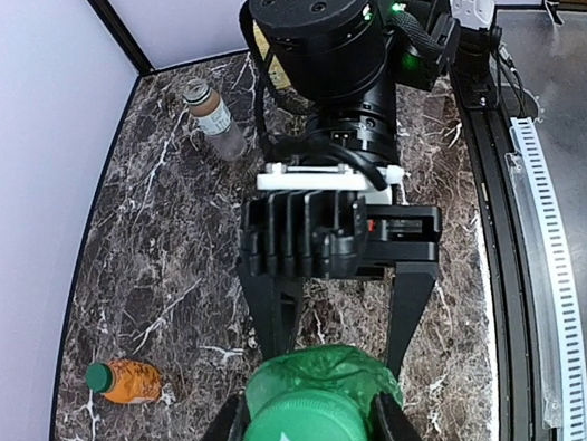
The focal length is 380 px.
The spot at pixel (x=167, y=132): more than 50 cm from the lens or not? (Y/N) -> Y
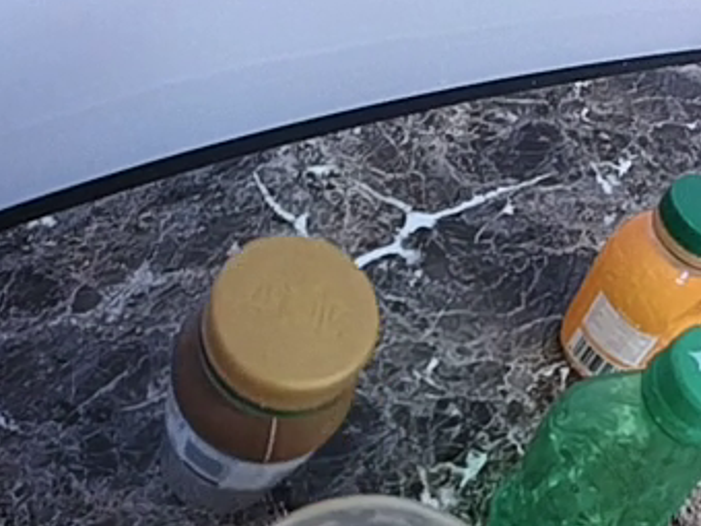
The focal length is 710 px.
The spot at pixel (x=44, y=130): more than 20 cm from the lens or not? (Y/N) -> Y
